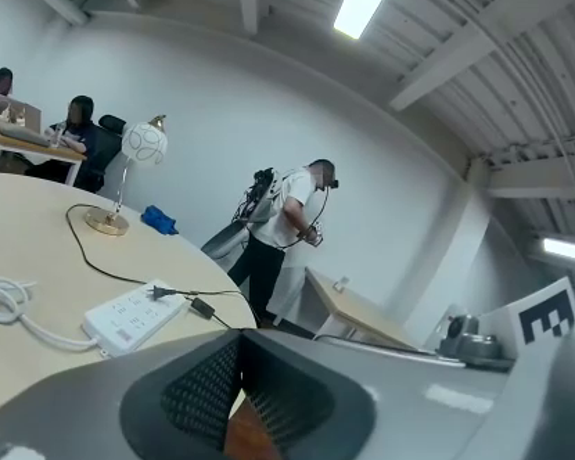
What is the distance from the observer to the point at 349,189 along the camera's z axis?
1.993 meters

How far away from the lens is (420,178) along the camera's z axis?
211.2 cm

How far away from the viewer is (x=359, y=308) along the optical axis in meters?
1.519

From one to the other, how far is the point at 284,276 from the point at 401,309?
1.354m

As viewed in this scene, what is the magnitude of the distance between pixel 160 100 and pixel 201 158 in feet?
2.532

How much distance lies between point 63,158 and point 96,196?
0.785m

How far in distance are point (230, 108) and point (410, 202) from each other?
2.035 metres

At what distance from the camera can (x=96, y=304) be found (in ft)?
0.803

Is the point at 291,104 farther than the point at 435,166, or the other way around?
the point at 435,166

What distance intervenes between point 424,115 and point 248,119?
6.223 ft

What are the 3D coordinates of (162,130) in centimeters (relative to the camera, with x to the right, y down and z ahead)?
(-31.7, -26.5, 45.3)

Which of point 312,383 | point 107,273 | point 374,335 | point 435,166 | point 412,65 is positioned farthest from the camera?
point 435,166

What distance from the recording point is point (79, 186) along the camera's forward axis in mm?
1242

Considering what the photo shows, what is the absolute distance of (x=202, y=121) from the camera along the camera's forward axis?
1.703 metres

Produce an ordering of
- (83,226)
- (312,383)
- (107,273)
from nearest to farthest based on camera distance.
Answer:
(312,383) < (107,273) < (83,226)

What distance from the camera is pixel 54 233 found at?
0.294m

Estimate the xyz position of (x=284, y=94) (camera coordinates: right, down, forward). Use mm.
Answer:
(14, -1273, 1788)

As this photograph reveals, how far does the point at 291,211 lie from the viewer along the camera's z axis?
132.2cm

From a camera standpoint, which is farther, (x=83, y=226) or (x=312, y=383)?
(x=83, y=226)

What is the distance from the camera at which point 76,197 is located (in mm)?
506

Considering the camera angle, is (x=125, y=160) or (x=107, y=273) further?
(x=125, y=160)

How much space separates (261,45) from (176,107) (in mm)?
1049

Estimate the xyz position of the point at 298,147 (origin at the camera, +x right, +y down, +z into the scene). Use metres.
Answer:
(0.117, -0.760, 1.877)
